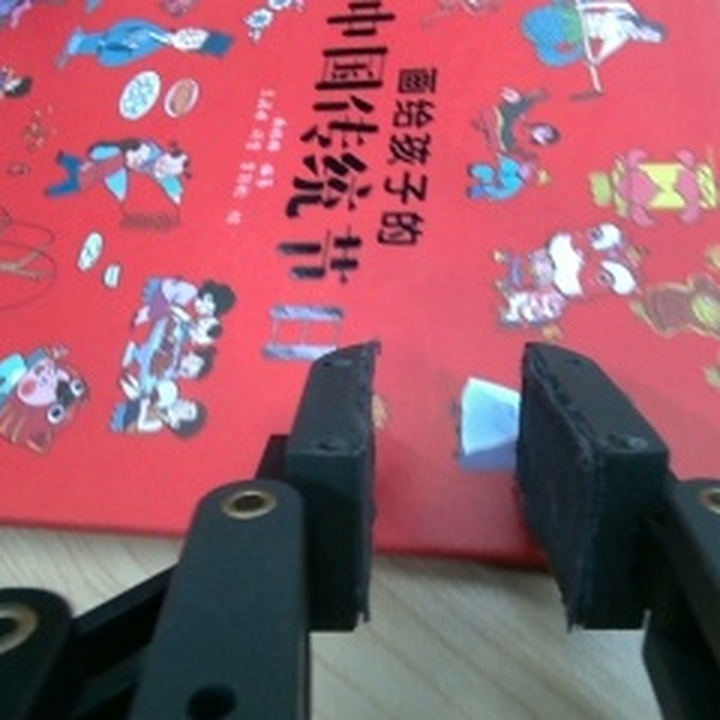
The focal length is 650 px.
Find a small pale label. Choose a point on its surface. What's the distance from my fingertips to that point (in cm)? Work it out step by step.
Where the fingertips would meet: at (446, 397), depth ≈ 11.2 cm
Small pale label: at (490, 421), depth ≈ 11.6 cm
Forward = object depth - fingertip depth = 11.6 - 11.2 = 0.4 cm
Right of the fingertips ≈ 0.8 cm
Down from the fingertips ≈ 0.4 cm
Total distance = sqrt(forward^2 + right^2 + down^2) = sqrt(0.4^2 + 0.8^2 + 0.4^2) = 1.0 cm
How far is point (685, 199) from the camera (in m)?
0.133
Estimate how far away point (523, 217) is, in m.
0.136
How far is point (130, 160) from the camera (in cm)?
15.8
